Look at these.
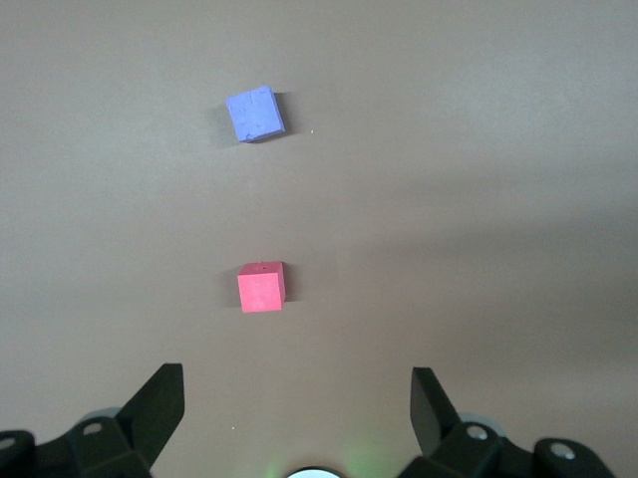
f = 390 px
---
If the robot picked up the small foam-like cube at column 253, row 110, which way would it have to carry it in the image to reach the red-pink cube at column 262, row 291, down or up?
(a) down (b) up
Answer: (a) down
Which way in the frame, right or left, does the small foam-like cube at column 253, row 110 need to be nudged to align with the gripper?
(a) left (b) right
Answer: (b) right
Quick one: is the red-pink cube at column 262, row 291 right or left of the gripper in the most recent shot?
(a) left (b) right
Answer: (a) left
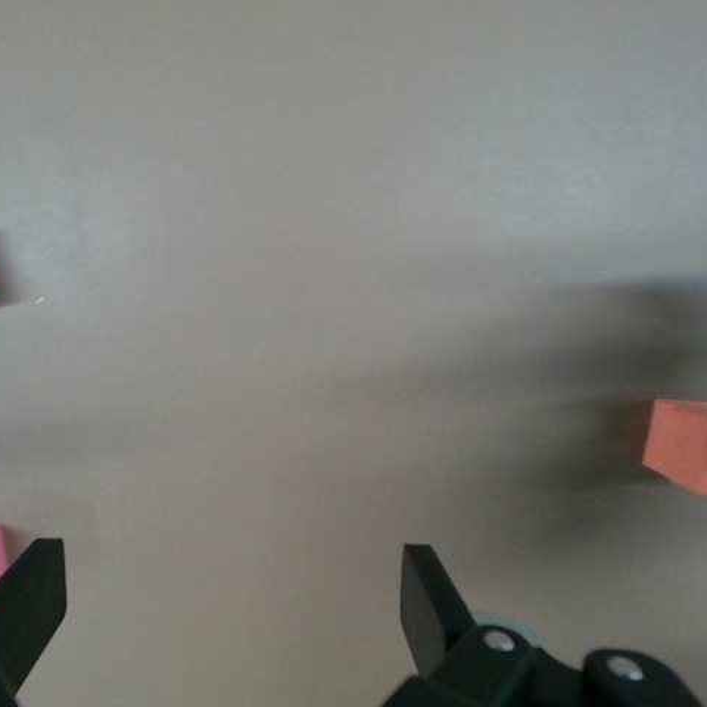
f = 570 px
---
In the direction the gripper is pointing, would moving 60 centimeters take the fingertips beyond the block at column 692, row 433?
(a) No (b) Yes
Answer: (b) Yes
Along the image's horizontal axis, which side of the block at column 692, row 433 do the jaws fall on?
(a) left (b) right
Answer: (a) left
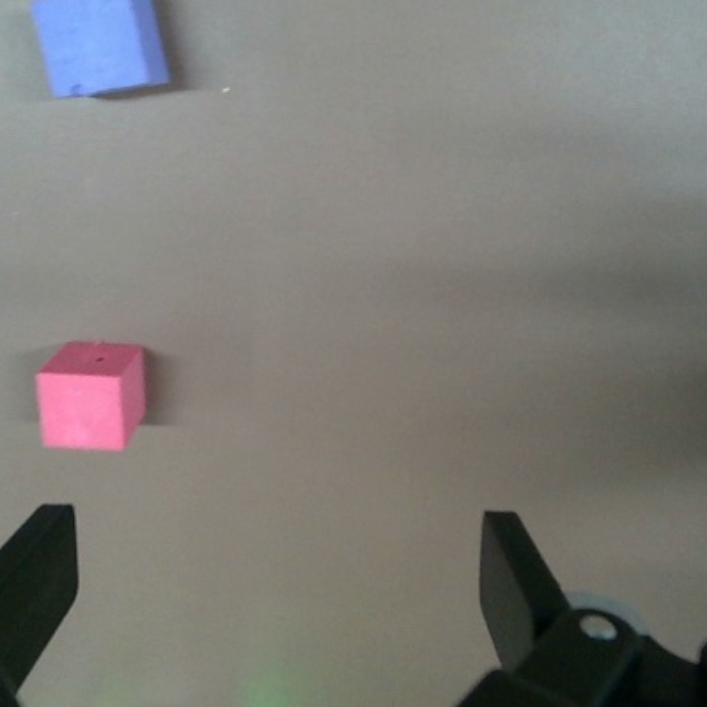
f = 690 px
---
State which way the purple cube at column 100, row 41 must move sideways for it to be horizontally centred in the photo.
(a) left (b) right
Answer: (b) right
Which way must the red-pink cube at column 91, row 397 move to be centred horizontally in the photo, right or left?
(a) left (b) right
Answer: (b) right
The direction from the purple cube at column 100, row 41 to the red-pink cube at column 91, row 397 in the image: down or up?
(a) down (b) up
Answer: (a) down
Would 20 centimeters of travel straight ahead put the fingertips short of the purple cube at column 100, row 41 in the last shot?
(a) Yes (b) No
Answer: (a) Yes
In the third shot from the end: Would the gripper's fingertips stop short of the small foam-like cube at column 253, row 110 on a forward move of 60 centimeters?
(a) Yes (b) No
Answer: (b) No
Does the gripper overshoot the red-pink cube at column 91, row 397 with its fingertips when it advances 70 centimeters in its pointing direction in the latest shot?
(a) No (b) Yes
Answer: (b) Yes
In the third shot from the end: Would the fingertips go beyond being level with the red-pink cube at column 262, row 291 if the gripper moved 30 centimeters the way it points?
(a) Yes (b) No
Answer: (b) No
